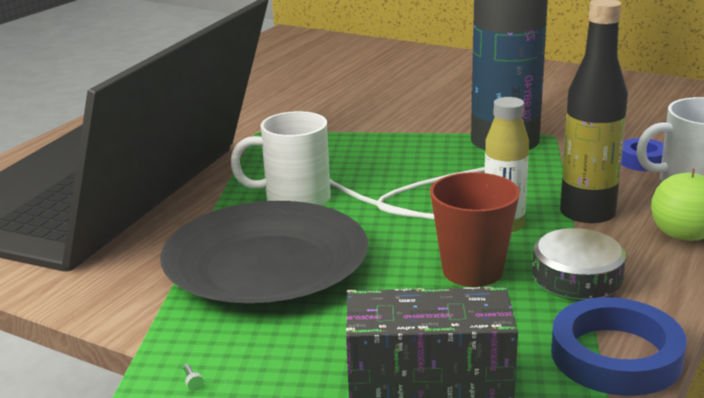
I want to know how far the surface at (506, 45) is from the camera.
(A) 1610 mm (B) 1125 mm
B
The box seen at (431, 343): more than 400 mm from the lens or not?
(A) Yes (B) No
A
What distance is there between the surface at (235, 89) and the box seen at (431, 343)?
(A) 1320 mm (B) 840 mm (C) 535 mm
C
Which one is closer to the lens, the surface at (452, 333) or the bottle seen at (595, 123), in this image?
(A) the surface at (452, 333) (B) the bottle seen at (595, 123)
A
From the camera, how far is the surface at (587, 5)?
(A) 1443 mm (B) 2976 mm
A
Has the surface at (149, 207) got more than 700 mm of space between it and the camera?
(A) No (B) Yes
B
